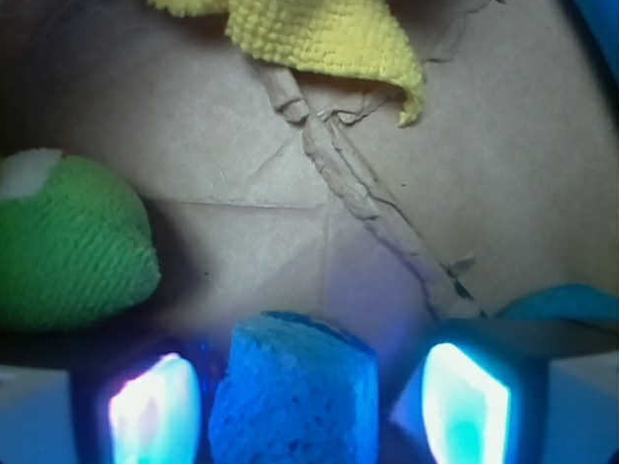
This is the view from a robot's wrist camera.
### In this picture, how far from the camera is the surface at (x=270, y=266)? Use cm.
8.4 cm

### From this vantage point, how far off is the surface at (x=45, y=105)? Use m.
0.086 m

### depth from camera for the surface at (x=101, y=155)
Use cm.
8.6 cm

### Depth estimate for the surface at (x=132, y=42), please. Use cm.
8.5 cm

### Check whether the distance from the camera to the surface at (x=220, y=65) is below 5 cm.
nope

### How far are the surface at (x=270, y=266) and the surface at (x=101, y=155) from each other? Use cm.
5.7 cm

